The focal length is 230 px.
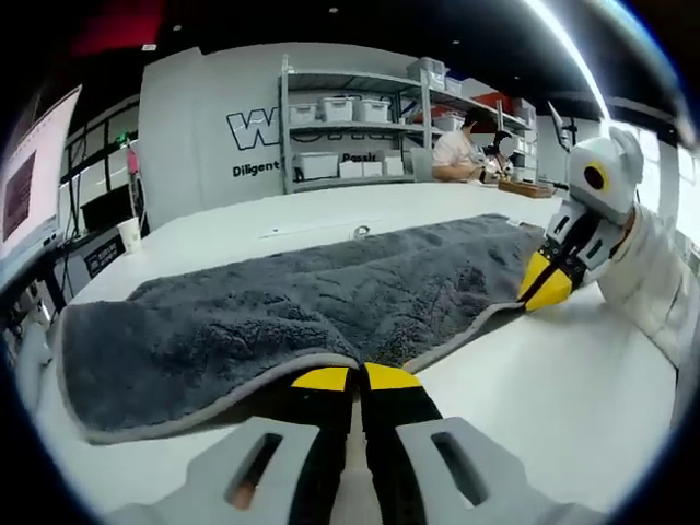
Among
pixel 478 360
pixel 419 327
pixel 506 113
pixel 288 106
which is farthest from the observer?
pixel 506 113

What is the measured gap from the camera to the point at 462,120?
2404 millimetres

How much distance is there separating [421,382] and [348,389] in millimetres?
58

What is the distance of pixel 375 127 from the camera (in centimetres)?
208.3

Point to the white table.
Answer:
[558, 405]

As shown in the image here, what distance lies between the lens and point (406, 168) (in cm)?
275.7

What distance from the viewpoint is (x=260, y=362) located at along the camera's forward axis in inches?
4.86

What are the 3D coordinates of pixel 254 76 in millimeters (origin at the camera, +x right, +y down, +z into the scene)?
(-1144, -2127, 1827)

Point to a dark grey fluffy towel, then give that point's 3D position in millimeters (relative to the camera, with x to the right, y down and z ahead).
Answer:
(317, 301), at (-27, 30, 171)

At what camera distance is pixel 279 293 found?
0.580 feet

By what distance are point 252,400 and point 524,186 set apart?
1369 millimetres

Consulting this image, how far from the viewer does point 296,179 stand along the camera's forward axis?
2.230 metres

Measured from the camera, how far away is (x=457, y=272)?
0.630 feet

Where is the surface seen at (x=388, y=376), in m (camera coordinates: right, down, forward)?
(0.015, 0.050, 0.091)

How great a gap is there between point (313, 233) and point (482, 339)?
312mm

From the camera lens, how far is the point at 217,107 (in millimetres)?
1821

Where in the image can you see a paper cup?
[128, 231]

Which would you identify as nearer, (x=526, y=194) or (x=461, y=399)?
(x=461, y=399)

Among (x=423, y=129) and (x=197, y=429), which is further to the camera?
(x=423, y=129)

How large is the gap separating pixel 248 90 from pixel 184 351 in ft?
9.463
